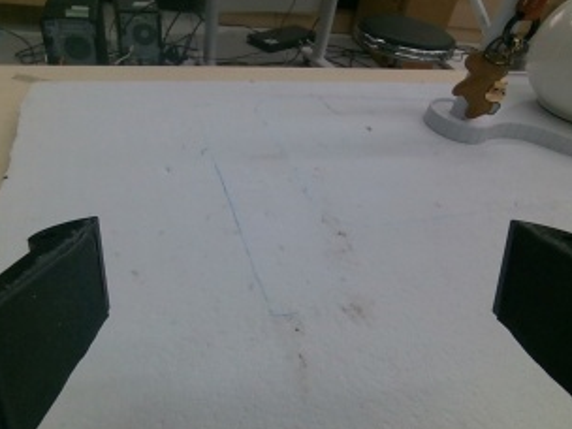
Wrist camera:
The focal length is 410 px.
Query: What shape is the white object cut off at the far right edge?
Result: Rounded, with a curved side
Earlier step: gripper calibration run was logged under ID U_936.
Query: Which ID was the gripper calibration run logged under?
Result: The gripper calibration run was logged under ID U_936.
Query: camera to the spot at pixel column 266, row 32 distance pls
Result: Approximately 2277 mm
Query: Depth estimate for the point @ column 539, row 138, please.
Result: Approximately 386 mm
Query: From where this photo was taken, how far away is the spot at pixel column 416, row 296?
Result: Approximately 225 mm
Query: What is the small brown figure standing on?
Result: The brown figure is on a grey curved base on the white tabletop surface.
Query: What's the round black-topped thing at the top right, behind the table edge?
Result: It looks like a stool with a round black seat.
